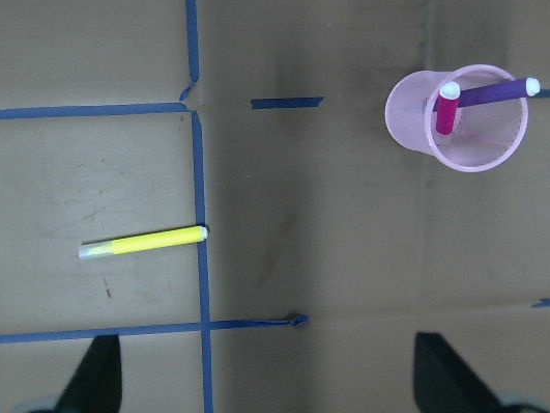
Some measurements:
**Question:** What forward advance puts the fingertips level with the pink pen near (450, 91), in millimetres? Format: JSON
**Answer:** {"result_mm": 229}

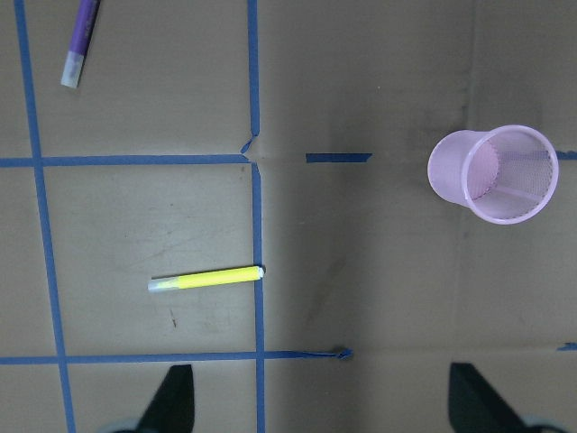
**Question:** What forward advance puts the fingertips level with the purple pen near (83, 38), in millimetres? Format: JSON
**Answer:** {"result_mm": 294}

